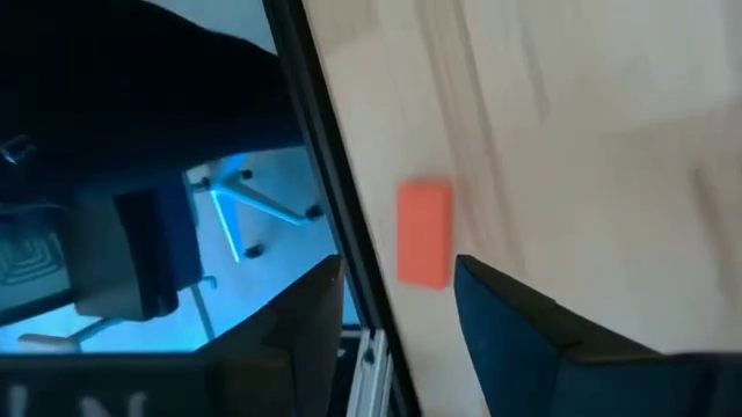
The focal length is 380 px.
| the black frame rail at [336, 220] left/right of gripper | left |
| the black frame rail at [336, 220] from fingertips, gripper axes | left: 3.3 cm, down: 4.8 cm, forward: 15.4 cm |
